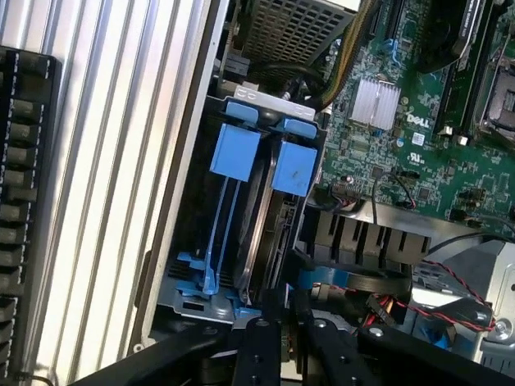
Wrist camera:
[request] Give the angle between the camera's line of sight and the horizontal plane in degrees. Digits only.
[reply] 79
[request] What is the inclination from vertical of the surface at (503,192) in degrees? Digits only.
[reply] 89
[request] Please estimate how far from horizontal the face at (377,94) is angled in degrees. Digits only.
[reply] 6
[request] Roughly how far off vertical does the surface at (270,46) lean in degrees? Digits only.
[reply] 1
